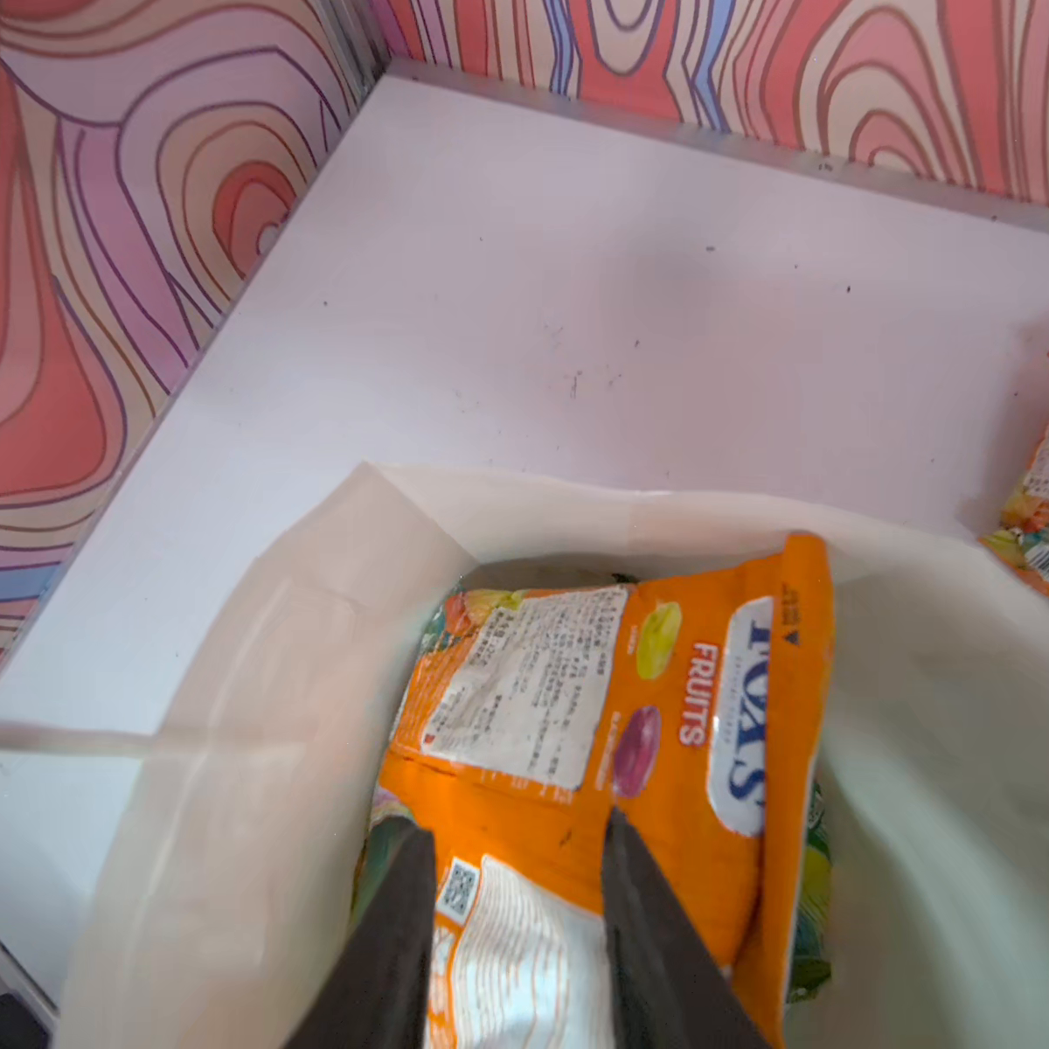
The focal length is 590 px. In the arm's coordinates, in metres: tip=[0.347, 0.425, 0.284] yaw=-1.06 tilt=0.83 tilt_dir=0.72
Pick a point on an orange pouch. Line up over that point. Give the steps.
Orange pouch: at (639, 697)
Going straight down, the gripper lands at: (543, 826)
Error right in the picture ≈ 0.023 m
Error up in the picture ≈ 0.025 m
Picture right, in the arm's axes = (cos(yaw), sin(yaw)) = (cos(-1.06), sin(-1.06)) = (0.489, -0.872)
Picture up, in the arm's axes = (-sin(yaw), cos(yaw)) = (0.872, 0.489)
Move = error right × picture right + error up × picture up = 0.023 × (0.489, -0.872) + 0.025 × (0.872, 0.489) = (0.033, -0.008) m
New position = tip + move = (0.347, 0.425) + (0.033, -0.008) = (0.380, 0.417) m
Distance to move = √(0.033² + (-0.008)²) = 0.034 m
Lined up before the move (within 0.02 m)? 0.034 ≥ 0.02, so no
